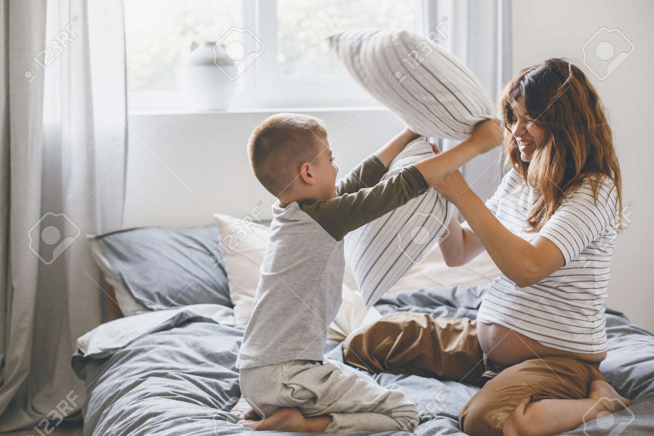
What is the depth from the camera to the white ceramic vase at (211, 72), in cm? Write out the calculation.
Edge pixels: (210, 41), (210, 111)
True size across the view ≈ 27.3 cm
Apparent size = 111 − 41 = 70 px
Focal length ≈ 600 px
Depth = focal length × true size ÷ apparent size = 600 × 27.3 ÷ 70 = 234.0 cm
